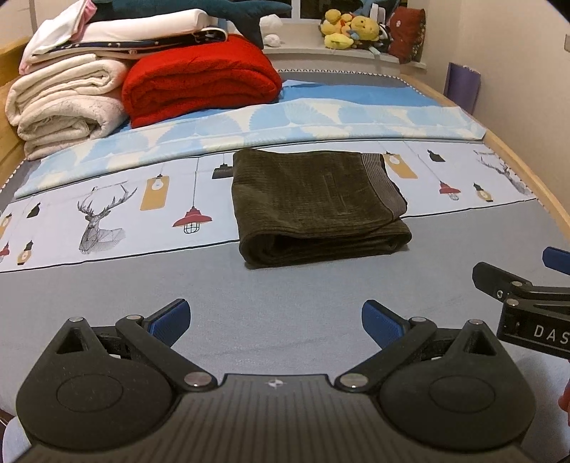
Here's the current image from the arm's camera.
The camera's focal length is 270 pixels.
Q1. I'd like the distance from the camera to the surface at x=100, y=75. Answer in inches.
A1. 26.2 in

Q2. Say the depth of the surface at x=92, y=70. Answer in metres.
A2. 0.635 m

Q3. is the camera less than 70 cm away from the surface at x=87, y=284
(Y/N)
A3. Y

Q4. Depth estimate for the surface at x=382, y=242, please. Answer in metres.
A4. 0.413 m

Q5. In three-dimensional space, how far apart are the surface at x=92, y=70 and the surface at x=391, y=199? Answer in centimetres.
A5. 104.0 cm

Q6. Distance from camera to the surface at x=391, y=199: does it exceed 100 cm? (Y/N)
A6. N

